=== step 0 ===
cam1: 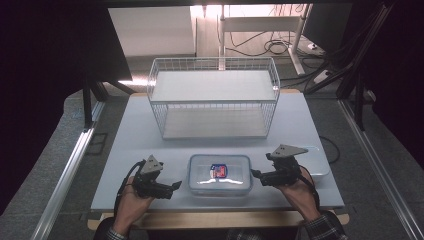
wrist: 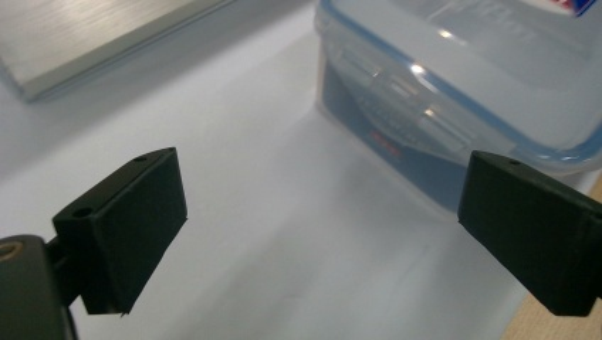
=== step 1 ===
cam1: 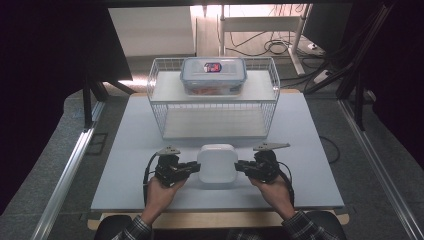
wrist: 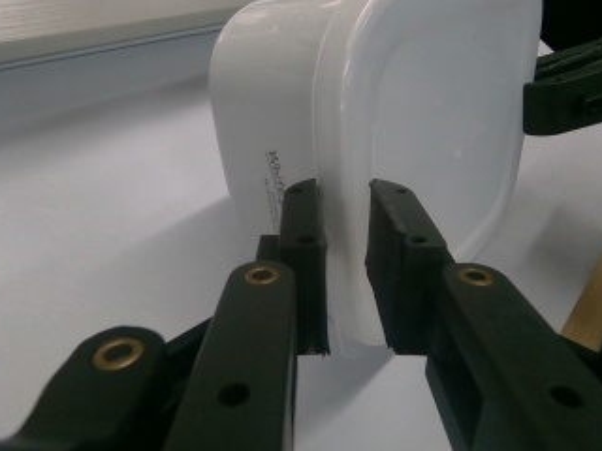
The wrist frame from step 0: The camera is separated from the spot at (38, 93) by 18.2 cm.
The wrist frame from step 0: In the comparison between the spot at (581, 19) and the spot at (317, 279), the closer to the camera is the spot at (317, 279).
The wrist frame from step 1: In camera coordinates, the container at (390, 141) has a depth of 14.4 cm.
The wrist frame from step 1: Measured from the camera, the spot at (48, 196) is 16.3 cm away.
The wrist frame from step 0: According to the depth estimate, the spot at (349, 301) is 13.7 cm from the camera.
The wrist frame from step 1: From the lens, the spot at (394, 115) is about 14.0 cm away.
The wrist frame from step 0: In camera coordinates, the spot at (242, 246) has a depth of 14.7 cm.
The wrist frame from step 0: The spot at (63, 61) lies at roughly 18.3 cm from the camera.
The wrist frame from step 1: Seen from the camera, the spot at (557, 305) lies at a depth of 23.2 cm.
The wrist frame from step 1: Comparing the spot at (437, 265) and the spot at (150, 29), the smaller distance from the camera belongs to the spot at (437, 265).
